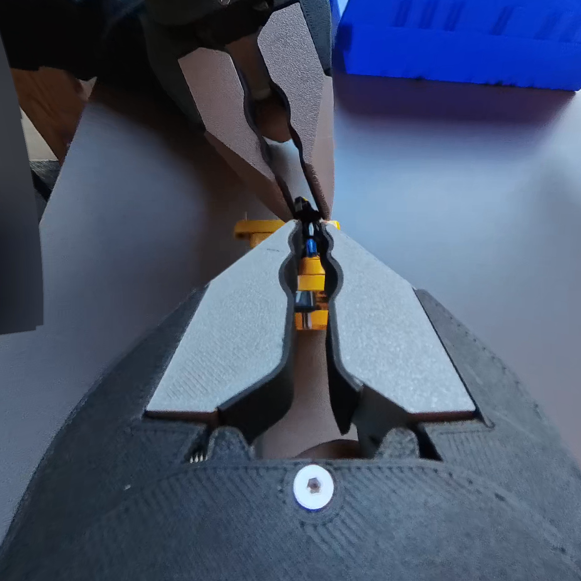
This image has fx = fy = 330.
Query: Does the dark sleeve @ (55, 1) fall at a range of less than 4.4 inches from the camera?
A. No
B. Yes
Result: A.
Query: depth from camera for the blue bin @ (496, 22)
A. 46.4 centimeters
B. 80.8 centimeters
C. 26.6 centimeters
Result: C.
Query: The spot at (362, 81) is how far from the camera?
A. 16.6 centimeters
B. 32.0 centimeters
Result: B.
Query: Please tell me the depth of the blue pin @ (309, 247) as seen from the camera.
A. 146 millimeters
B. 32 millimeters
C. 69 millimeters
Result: A.
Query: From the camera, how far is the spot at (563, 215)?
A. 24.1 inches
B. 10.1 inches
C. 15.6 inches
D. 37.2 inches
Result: B.
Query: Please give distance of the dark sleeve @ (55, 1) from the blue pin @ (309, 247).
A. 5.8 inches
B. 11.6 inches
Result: B.
